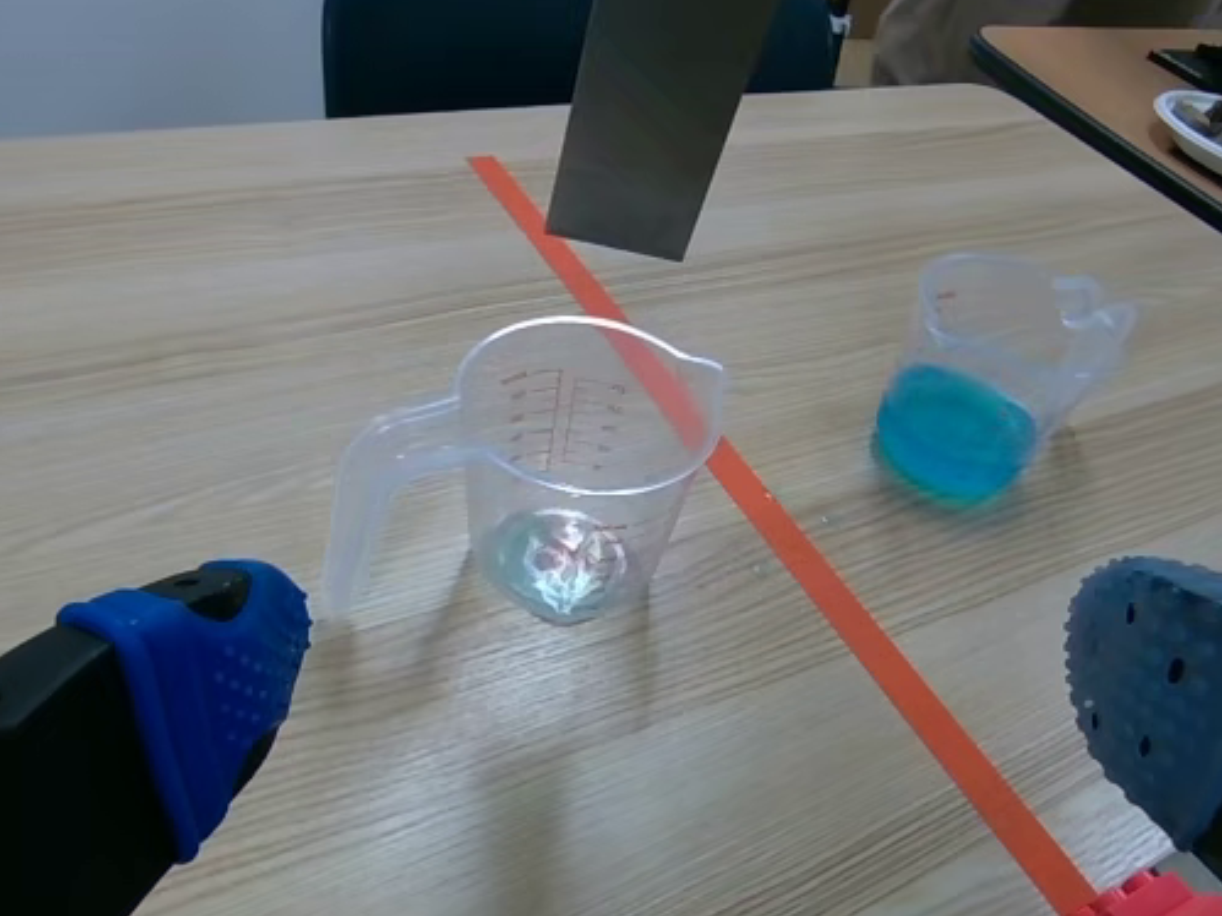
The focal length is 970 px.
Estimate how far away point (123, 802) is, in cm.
8.4
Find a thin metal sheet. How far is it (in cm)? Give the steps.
Pixel: (679, 23)
Edge pixels: (580, 75), (735, 109)
Span in the image = √((735 - 580)² + (109 - 75)²) = 159 px
True span ≈ 3.3 cm
Depth = focal length · true span / span in the image = 970 · 3.3 / 159 = 20.1 cm
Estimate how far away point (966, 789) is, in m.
0.360
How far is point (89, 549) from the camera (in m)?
0.369
